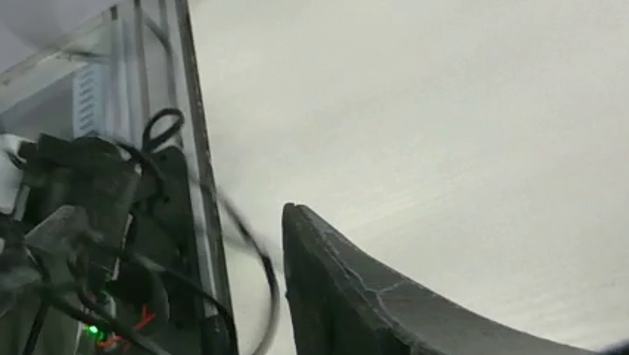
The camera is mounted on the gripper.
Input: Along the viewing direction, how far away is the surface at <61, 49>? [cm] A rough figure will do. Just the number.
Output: 64
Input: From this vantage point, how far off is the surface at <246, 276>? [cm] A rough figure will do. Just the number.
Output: 44
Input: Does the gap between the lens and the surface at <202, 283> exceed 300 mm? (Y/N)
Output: Y
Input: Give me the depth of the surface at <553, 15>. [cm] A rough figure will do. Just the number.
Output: 43
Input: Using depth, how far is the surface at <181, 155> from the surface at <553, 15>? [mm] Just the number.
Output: 275
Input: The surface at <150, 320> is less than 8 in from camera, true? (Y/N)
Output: N
